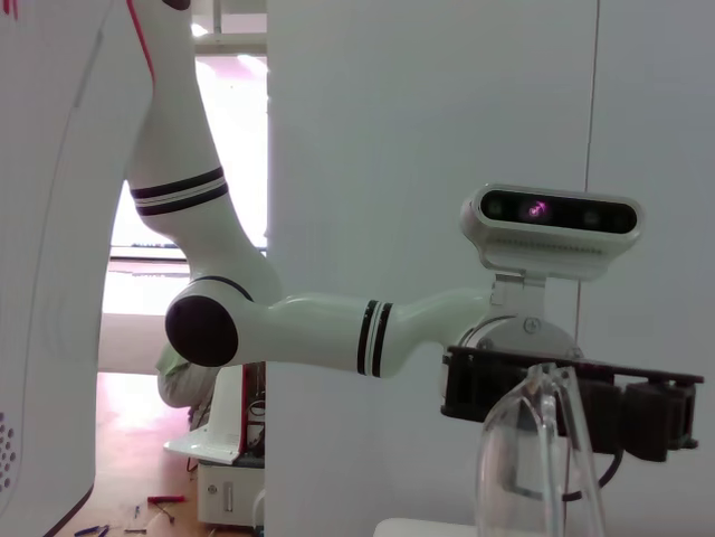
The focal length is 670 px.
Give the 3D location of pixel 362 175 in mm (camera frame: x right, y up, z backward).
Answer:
(-3, 104, -734)

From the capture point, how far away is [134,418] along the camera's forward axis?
2.52 metres

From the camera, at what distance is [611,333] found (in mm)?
722

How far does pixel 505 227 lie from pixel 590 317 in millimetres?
387

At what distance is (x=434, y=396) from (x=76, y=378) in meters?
0.50

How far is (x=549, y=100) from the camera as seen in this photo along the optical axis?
27.39 inches

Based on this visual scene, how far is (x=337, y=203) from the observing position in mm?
742

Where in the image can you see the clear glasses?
(539, 448)

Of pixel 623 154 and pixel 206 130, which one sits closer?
pixel 206 130

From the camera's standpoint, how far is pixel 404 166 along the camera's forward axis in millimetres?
726

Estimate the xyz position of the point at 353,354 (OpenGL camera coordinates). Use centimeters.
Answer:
(-0.9, -6.1, -49.2)

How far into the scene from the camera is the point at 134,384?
2.83 meters

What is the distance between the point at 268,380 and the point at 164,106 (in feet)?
1.41

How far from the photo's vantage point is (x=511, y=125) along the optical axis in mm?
704

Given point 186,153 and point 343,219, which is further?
point 343,219

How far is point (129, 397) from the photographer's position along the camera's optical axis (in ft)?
8.86

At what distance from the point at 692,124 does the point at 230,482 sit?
1461 millimetres
